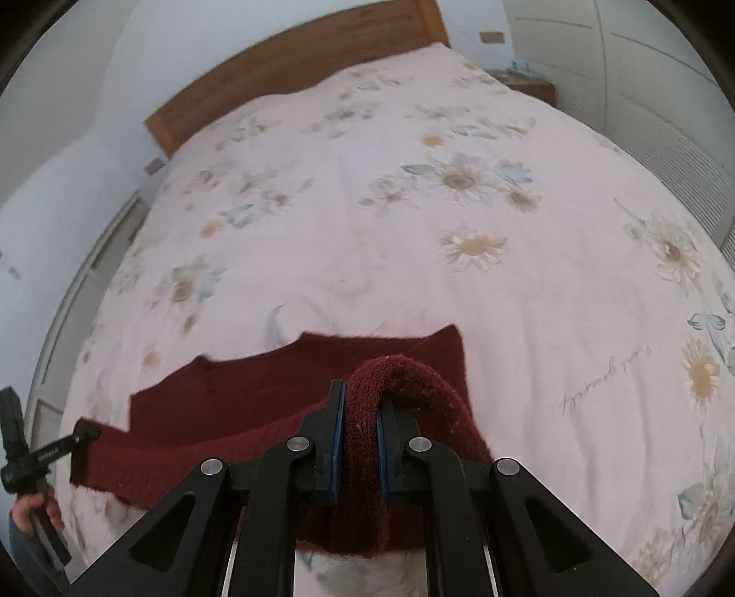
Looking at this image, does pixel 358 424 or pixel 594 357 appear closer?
pixel 358 424

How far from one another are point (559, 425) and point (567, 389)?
0.035m

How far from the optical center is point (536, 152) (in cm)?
40.3

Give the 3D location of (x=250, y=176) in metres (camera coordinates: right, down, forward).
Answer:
(-0.333, -0.411, 0.727)

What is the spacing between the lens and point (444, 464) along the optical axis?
6.7 centimetres

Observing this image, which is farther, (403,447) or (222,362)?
(222,362)

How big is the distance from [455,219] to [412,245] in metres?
0.076

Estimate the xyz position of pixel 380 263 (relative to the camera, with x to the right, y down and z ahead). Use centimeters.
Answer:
(2.2, -6.5, 35.9)

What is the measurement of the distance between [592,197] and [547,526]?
1.549 ft

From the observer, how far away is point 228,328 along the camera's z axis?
38.6 centimetres

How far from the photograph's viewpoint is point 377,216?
41.5 cm

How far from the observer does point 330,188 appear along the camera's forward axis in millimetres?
514

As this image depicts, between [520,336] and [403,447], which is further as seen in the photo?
[520,336]

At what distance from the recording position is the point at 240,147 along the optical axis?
2.852 ft

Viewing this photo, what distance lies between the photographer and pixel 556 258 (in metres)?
0.278

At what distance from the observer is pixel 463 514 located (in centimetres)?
5.0

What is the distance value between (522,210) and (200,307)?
53.7 cm
